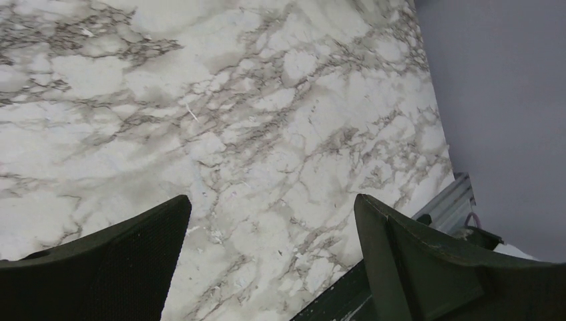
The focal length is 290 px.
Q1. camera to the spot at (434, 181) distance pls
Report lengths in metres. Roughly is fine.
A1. 0.64 m

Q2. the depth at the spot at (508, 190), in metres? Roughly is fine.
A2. 0.66 m

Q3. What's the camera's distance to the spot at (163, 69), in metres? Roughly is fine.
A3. 0.32 m

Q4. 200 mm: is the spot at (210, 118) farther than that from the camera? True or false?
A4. True

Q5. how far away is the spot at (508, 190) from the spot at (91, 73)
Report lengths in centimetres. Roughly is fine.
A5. 82 cm

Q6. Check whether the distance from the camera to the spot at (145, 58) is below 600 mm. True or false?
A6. True

